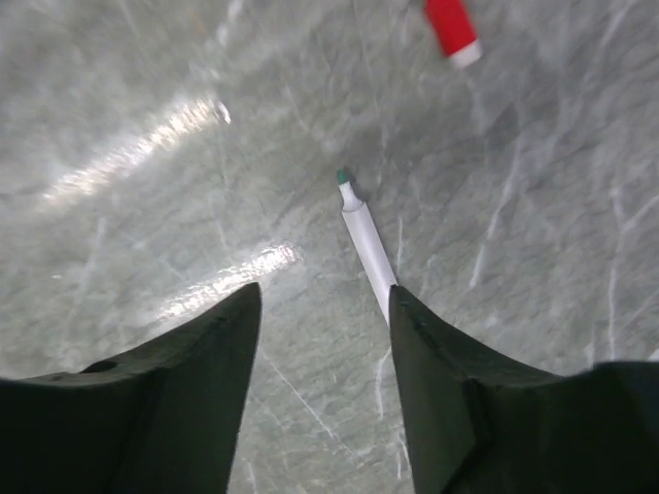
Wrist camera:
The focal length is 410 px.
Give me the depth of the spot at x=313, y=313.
Depth: 0.227m.
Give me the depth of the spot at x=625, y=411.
Depth: 0.032m.
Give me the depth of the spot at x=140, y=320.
Depth: 0.226m.
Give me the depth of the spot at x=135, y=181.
Depth: 0.198m.
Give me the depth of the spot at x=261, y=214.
Depth: 0.206m.
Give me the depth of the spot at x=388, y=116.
Depth: 0.189m.
